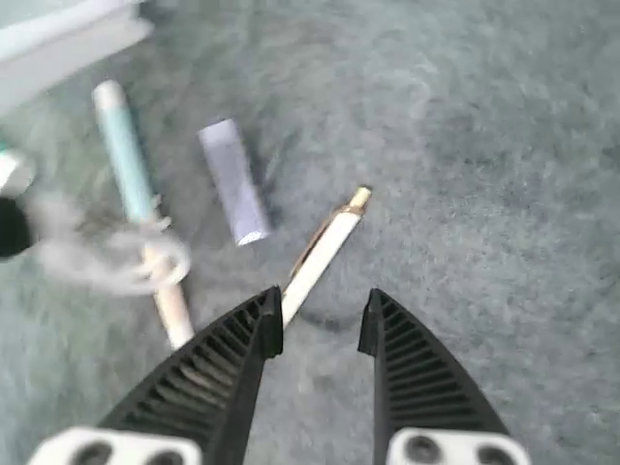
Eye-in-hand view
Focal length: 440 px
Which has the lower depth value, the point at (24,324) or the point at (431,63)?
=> the point at (431,63)
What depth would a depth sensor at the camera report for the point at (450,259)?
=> 21.8 centimeters
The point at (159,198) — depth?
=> 23.1 centimeters
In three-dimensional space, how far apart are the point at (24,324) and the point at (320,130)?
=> 19.6 centimeters
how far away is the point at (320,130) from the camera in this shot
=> 21.8 centimeters
